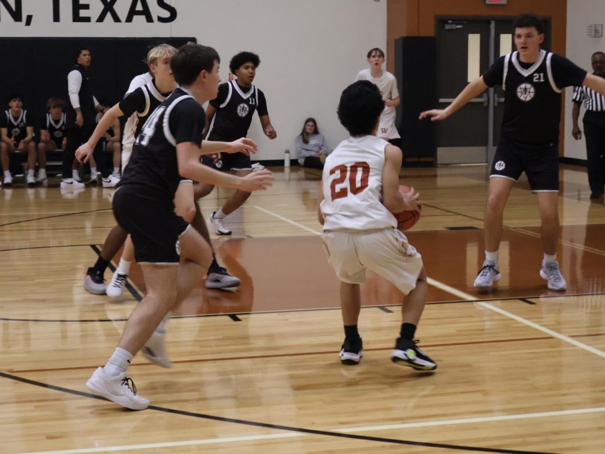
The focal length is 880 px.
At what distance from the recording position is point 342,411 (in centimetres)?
369

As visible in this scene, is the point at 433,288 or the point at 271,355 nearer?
the point at 271,355

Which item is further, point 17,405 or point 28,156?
point 28,156

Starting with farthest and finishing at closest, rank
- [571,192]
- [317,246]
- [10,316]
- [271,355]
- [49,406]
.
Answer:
[571,192] → [317,246] → [10,316] → [271,355] → [49,406]

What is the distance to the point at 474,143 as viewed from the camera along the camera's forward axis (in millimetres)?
15804

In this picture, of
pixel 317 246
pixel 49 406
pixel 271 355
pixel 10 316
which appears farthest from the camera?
pixel 317 246

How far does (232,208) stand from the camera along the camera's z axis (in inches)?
320

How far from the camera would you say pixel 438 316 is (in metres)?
5.29

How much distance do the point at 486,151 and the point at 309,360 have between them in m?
12.0

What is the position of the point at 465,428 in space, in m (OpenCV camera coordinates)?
(0.65, 0.80, 3.46)

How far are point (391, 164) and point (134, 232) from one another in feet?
3.93

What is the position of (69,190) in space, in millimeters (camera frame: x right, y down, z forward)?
(-3278, -506, 12313)

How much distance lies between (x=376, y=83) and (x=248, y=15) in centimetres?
369

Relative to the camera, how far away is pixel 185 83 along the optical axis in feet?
12.8

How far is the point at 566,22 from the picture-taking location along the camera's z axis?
51.7 feet

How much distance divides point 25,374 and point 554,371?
254 centimetres

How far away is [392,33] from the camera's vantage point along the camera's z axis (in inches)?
617

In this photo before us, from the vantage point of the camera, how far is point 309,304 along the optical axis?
5633 mm

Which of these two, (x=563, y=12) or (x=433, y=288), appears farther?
(x=563, y=12)

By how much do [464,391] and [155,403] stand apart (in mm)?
1367

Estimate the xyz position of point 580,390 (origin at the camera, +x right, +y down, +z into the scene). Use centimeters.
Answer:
(124, 73, 391)

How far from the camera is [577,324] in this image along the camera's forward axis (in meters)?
5.05

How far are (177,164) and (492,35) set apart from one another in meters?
12.7
